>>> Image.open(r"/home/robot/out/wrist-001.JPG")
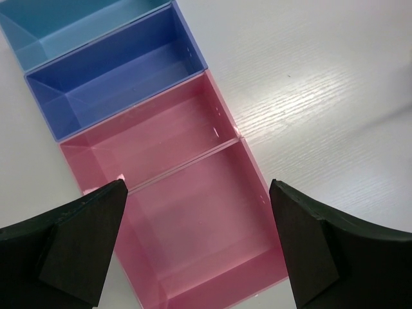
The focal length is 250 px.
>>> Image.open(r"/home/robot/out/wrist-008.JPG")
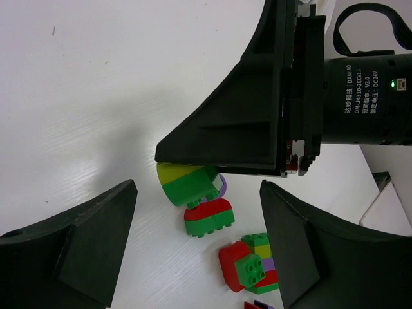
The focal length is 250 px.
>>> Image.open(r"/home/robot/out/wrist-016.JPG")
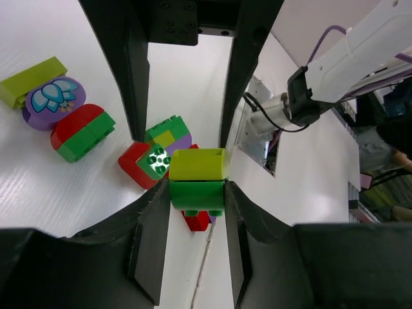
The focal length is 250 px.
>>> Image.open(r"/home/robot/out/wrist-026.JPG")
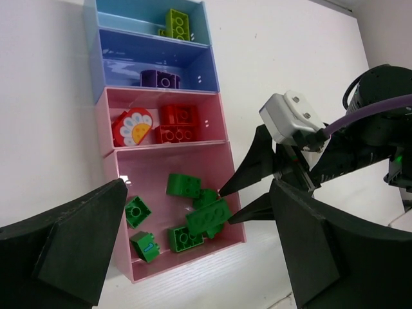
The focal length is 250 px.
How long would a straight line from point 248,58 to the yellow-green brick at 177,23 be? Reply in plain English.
The Euclidean distance from point 248,58 to the yellow-green brick at 177,23 measures 199 mm.
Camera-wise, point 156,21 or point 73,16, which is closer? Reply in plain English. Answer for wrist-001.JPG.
Between point 73,16 and point 156,21, the nearer to the camera turns out to be point 156,21.
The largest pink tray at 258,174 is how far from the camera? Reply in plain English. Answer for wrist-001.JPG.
The z-distance from the camera to the largest pink tray at 258,174 is 246 mm.
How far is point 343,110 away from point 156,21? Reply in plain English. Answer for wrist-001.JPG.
Measured in 3D, the distance from point 343,110 to point 156,21 is 248 mm.
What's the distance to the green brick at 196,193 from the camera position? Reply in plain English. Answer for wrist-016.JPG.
From where the picture was taken, the green brick at 196,193 is about 146 mm away.
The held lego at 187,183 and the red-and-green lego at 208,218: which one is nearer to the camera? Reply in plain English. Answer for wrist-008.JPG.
Checking the held lego at 187,183 against the red-and-green lego at 208,218, the one with less depth is the held lego.
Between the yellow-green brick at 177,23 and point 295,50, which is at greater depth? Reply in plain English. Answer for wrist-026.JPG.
Between the yellow-green brick at 177,23 and point 295,50, the greater distance from the camera belongs to point 295,50.
